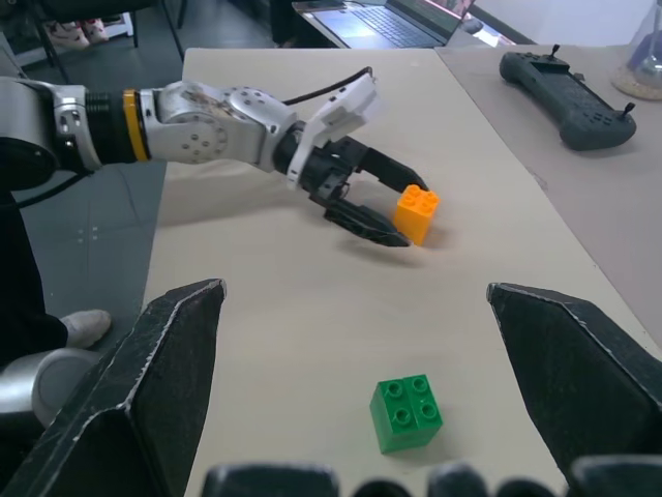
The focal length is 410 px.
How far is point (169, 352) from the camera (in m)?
0.068
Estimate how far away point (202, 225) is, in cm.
36.6
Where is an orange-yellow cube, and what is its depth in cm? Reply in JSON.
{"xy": [416, 212], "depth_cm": 34.7}
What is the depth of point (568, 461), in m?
0.074
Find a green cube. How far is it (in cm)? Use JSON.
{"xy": [409, 413], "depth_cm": 22.9}
